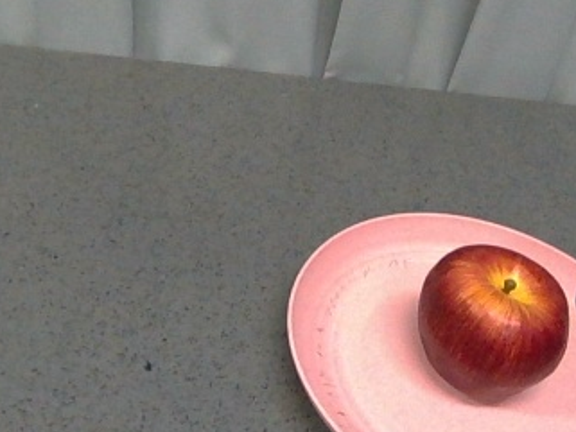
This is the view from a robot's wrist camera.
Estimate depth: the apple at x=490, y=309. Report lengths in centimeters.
38.1 cm or so.
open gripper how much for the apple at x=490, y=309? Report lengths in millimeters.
Probably around 78 mm.
